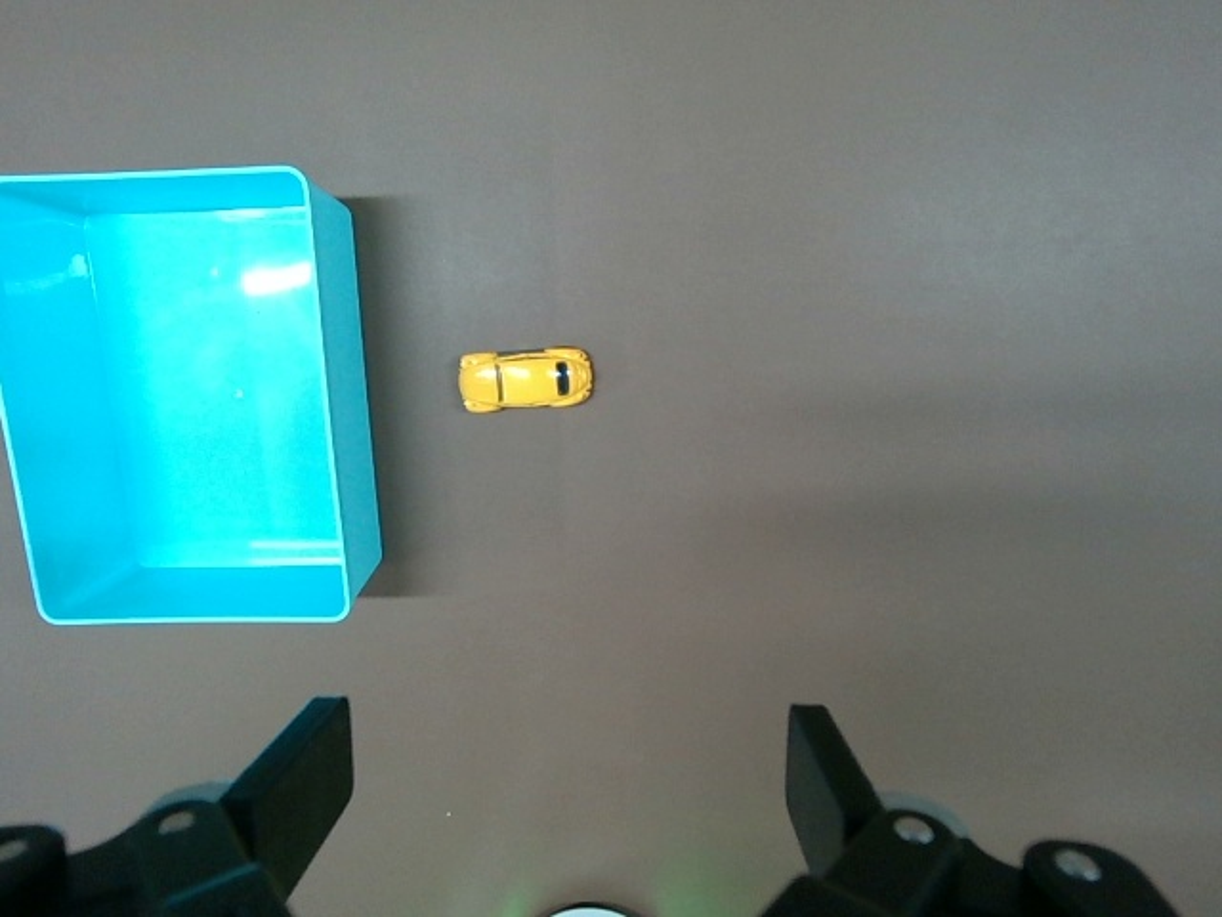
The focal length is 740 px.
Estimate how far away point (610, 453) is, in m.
0.619
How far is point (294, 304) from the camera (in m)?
0.602
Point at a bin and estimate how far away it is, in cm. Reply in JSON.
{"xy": [354, 383], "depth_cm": 58.1}
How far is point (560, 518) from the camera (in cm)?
63.1
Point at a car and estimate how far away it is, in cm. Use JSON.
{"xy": [526, 383], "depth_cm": 57.6}
